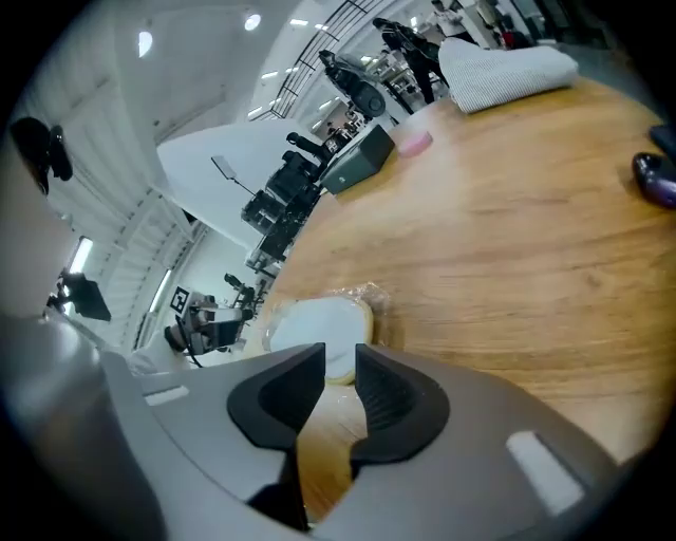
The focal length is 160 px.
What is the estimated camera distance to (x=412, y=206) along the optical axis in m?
0.205

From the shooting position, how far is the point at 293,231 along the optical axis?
3.442ft

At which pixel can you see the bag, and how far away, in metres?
(363, 298), 0.192 metres

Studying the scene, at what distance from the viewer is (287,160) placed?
262.5 cm

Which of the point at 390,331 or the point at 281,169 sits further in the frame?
the point at 281,169

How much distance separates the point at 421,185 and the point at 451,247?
0.131 metres

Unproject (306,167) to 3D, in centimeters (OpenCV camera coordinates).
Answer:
(-66.3, -196.2, 279.3)

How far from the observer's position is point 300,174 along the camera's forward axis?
2786 millimetres

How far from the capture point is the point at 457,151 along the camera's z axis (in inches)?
7.04

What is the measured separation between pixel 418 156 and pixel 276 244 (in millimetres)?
911

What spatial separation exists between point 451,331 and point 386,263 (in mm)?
108

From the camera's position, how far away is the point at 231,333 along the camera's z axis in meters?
0.309

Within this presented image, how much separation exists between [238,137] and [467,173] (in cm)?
431.9

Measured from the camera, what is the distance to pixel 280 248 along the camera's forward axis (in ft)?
3.225

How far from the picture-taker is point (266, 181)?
2.701 metres

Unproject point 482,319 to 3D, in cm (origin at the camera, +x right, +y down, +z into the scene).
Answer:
(9.9, 3.6, 8.7)

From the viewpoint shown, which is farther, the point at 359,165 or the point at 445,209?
the point at 359,165

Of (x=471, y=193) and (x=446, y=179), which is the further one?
(x=446, y=179)
